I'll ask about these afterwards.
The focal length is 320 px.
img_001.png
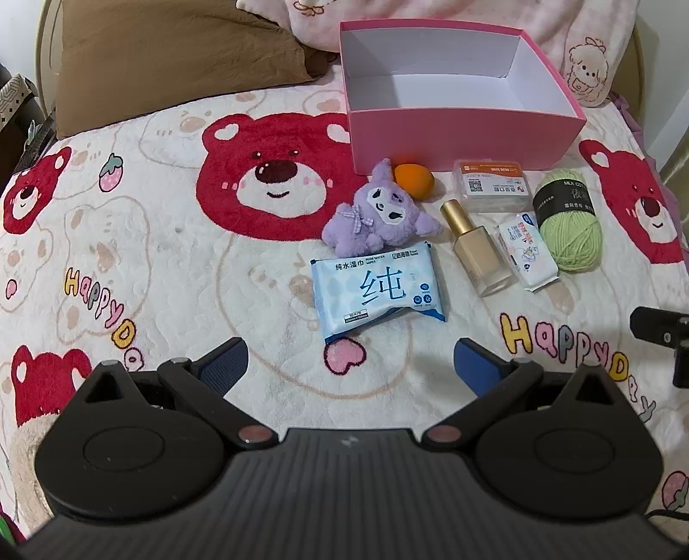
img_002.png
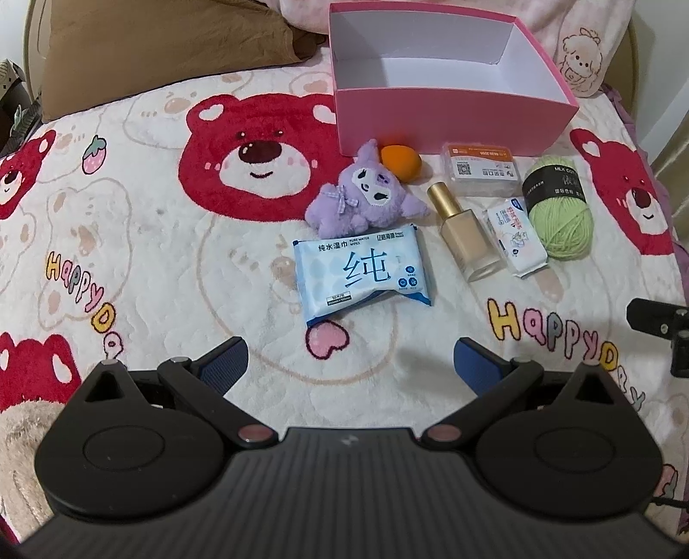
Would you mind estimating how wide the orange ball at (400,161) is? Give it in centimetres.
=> 5.1 cm.
